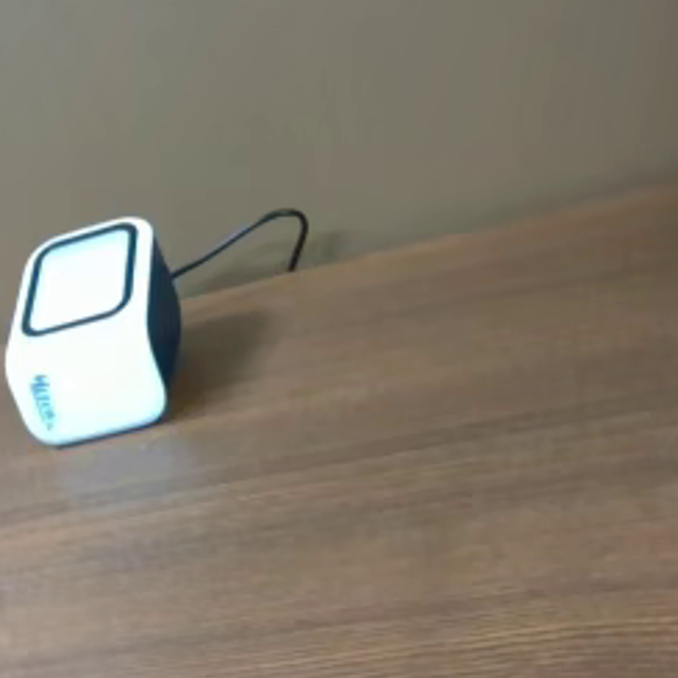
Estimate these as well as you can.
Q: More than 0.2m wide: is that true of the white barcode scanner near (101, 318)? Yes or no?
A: No.
